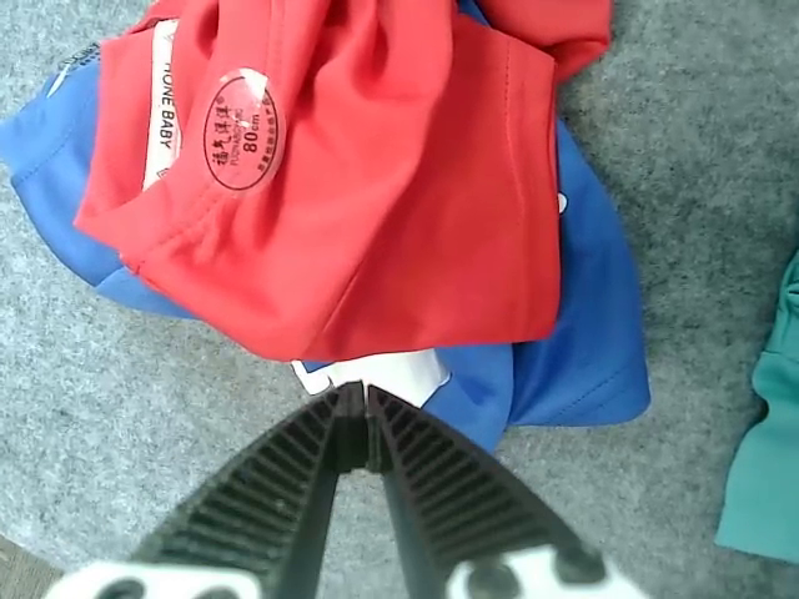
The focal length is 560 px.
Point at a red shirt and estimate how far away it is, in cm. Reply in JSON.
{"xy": [363, 187], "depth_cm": 16.0}
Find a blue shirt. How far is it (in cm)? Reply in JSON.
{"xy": [574, 362], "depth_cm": 21.8}
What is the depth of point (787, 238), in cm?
23.8
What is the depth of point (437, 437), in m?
0.111
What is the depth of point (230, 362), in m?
0.279
